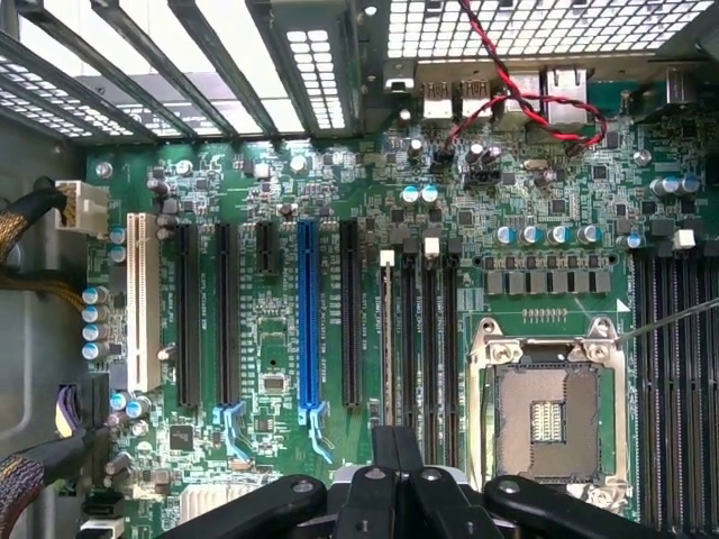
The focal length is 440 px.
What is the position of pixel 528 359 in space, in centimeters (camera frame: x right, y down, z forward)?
(8.4, 4.2, 21.7)

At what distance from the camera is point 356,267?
0.704 feet

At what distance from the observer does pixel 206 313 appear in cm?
22.5

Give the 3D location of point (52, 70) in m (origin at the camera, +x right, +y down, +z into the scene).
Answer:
(-0.105, -0.071, 0.150)

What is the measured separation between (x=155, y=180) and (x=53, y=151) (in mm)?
52

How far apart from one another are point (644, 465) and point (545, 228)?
125 mm

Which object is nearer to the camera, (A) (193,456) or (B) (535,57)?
(B) (535,57)

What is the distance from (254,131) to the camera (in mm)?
217

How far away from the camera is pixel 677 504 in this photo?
0.213m

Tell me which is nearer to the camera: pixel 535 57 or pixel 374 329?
pixel 535 57

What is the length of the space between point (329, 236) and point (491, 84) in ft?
0.346

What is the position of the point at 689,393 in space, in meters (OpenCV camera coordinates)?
(0.159, 0.057, 0.210)

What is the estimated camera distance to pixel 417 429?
218mm

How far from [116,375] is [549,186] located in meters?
0.239

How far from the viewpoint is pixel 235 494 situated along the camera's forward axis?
8.60 inches

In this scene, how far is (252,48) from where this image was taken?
141mm

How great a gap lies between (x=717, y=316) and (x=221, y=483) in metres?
0.258

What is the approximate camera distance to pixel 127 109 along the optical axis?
0.187 meters

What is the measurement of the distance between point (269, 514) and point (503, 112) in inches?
7.30

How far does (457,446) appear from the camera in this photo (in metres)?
0.218
